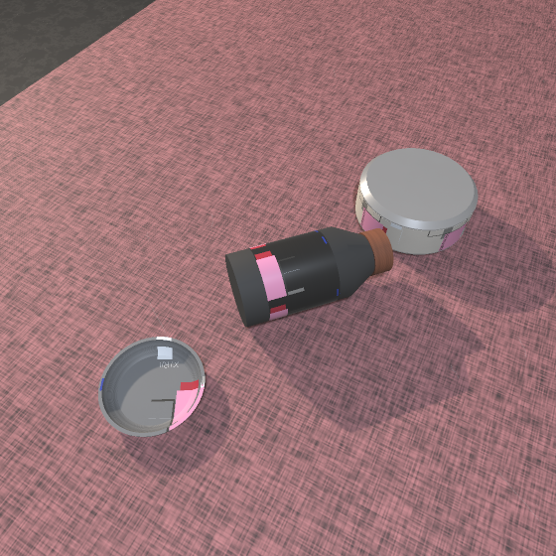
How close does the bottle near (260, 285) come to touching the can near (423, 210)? 0.5 in
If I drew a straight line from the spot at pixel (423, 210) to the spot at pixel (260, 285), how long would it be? 5.1 in
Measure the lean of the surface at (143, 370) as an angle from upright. 90 deg
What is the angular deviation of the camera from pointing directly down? 36 deg
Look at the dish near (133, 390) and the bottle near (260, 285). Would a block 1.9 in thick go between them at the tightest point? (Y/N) N
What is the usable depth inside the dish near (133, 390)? 0.3 in
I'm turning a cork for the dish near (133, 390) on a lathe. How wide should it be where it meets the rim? 2.3 in
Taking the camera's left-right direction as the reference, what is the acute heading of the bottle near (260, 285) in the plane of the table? 19 deg
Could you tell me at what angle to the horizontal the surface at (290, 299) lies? 70 deg
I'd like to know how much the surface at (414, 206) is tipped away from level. 0 deg
